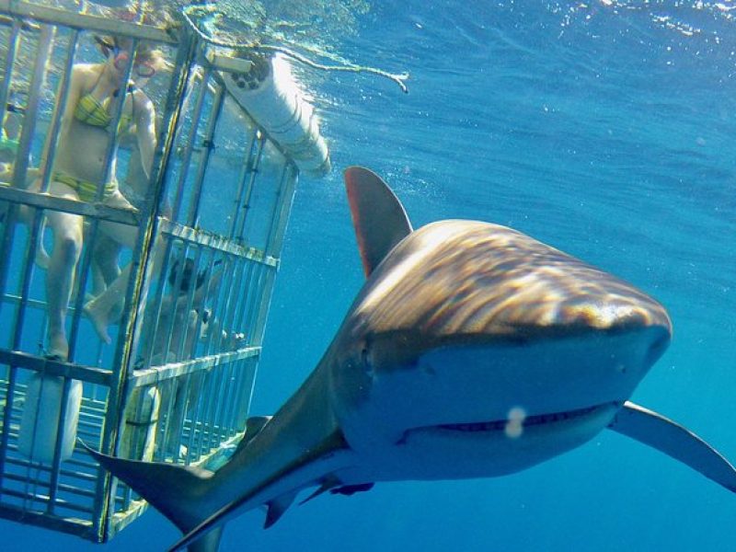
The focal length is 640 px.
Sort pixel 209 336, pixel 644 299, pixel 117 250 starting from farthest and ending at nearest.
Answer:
1. pixel 117 250
2. pixel 209 336
3. pixel 644 299

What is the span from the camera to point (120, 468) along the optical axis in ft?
11.0

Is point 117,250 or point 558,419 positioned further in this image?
point 117,250

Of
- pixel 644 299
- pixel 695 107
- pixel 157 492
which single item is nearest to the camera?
pixel 644 299

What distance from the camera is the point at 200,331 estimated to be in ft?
17.4

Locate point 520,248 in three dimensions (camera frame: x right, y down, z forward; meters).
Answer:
(0.63, -0.11, 2.64)

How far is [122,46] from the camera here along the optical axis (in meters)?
5.54

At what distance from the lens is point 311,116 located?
7469 millimetres

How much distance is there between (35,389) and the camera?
4.17 metres

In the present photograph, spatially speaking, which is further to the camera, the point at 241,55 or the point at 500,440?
the point at 241,55

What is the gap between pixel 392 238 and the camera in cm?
398

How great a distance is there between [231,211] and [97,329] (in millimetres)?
1650

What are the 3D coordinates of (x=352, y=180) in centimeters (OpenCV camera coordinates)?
(-10, -62, 415)

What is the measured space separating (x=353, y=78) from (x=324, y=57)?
1115 millimetres

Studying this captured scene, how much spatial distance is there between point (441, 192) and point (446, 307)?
1870 cm

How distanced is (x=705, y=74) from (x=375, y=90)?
6.09 metres

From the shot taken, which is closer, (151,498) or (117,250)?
(151,498)

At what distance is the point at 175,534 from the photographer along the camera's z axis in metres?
25.0

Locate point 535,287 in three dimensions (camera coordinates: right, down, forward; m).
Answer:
(0.53, 0.04, 2.02)

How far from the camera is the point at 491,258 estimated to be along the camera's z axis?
99.5 inches

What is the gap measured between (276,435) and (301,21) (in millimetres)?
8122

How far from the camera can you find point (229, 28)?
30.3 feet

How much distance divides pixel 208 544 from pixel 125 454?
0.95 metres
